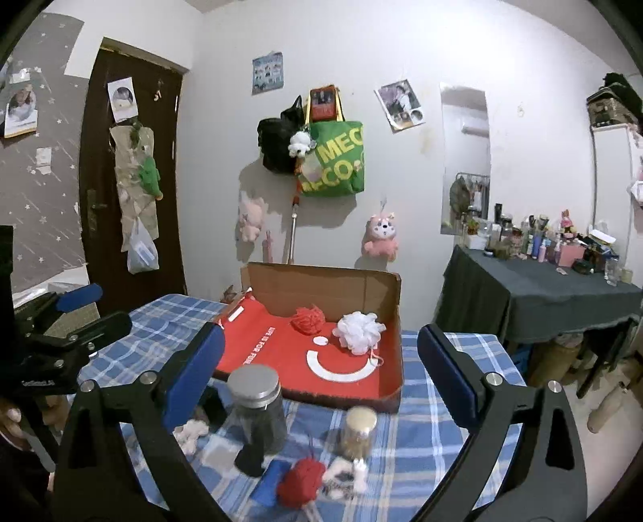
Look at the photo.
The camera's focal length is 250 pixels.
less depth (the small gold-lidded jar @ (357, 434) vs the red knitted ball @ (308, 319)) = The small gold-lidded jar
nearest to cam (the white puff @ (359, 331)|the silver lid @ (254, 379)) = The silver lid
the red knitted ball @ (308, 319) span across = 7.5 centimetres
